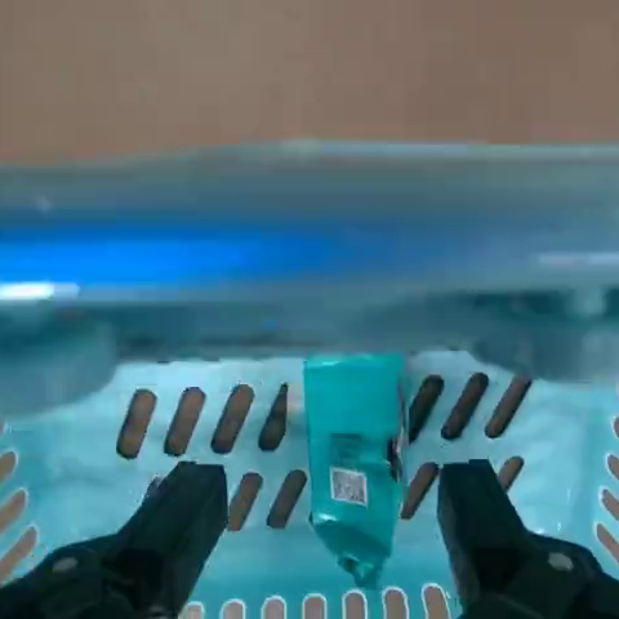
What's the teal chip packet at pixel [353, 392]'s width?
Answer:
About 3.7 centimeters
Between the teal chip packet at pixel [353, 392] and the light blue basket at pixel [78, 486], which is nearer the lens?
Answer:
The teal chip packet
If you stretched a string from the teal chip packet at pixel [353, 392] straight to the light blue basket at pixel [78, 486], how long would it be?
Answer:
About 15.0 centimeters
